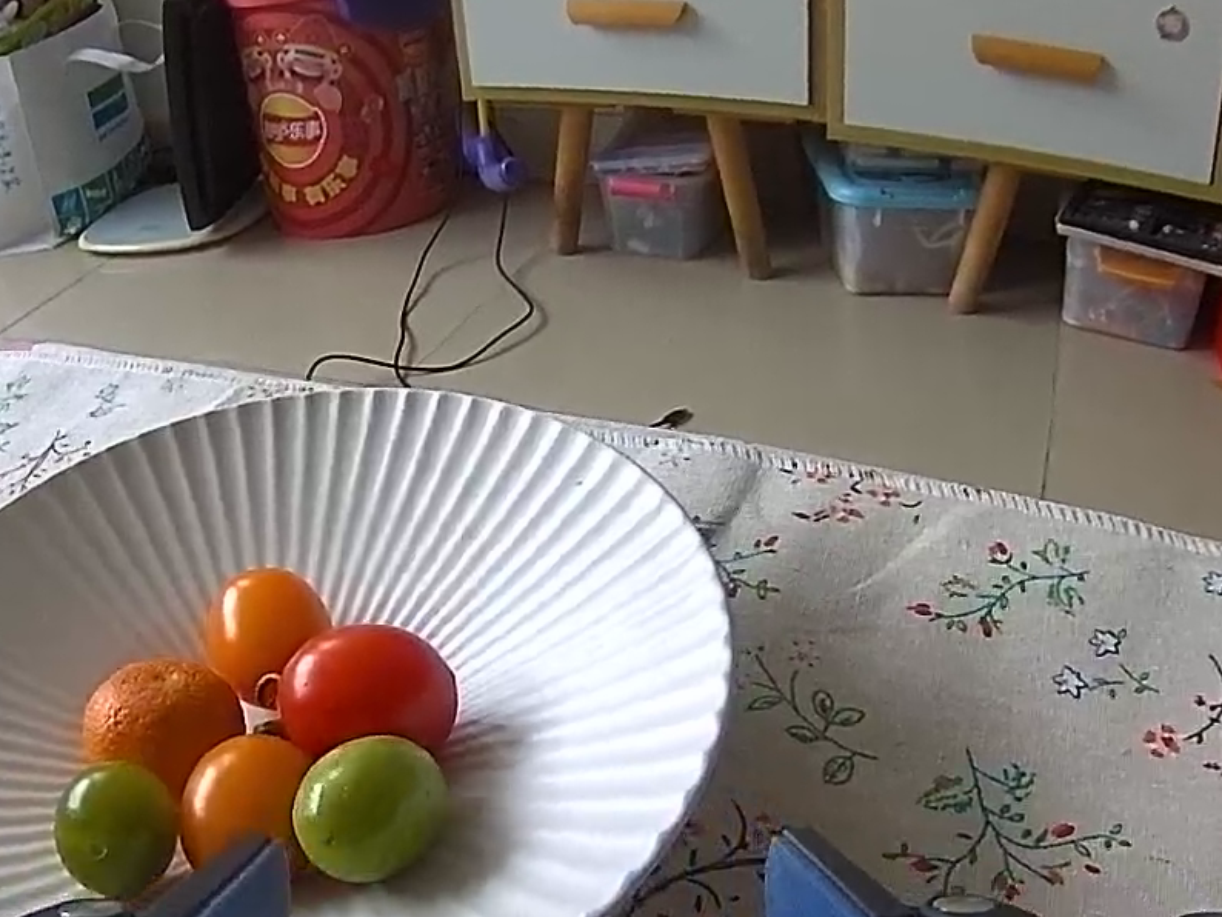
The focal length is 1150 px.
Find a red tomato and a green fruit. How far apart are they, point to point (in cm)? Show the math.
Red tomato: at (351, 683), depth ≈ 23.7 cm
Green fruit: at (368, 808), depth ≈ 21.0 cm
Offset in the image plane ≈ 2.2 cm
Depth offset = 23.7 − 21.0 = 2.7 cm
Distance = √(offset in the image plane² + depth offset²) = √(2.2² + 2.7²) = 3.5 cm
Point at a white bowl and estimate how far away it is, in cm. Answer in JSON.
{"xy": [471, 523], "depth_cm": 29.2}
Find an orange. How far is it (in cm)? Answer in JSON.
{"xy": [240, 788], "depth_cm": 22.1}
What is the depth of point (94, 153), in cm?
147.3
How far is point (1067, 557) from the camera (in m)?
0.295
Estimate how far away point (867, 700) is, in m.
0.270
